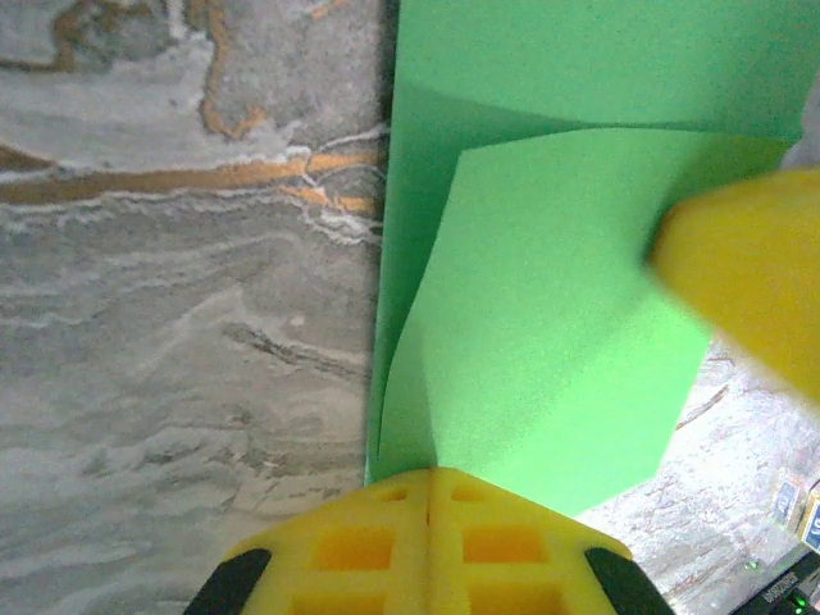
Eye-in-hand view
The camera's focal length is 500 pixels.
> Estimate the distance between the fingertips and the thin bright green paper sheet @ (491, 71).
Looks like 7.2 centimetres.
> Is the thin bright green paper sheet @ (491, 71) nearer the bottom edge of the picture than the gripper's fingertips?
No.
